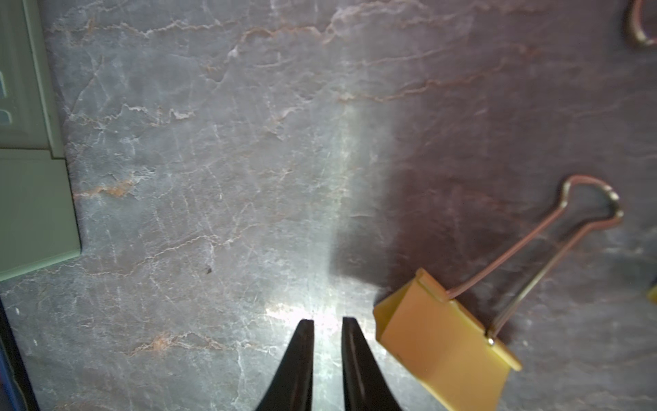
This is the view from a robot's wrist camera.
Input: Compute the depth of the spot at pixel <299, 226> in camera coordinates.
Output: 11.8 centimetres from the camera.
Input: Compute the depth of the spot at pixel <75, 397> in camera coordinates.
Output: 19.7 centimetres from the camera.
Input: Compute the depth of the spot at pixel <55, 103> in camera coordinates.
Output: 15.1 centimetres from the camera.
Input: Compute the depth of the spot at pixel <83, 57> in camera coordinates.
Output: 13.9 centimetres from the camera.
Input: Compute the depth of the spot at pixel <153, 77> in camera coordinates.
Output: 12.7 centimetres from the camera.
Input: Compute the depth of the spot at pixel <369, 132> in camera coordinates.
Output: 10.2 centimetres from the camera.
